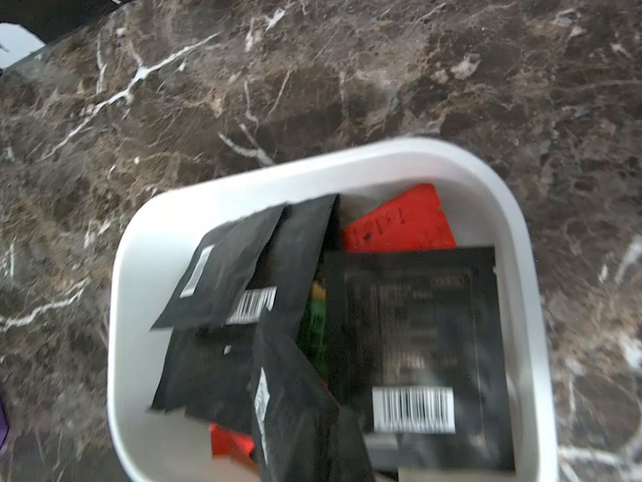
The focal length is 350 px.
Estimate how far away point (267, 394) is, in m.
0.112
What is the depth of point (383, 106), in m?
0.234
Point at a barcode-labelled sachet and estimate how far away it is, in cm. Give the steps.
Location: (409, 409)
Endpoints: (372, 410), (454, 410)
Size in pixels = 454 - 372 = 82 px
Physical size ≈ 3.6 cm
Distance from the camera = focal length · physical size / size in pixels = 350 · 3.6 / 82 = 15.4 cm
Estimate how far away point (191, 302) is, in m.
0.223
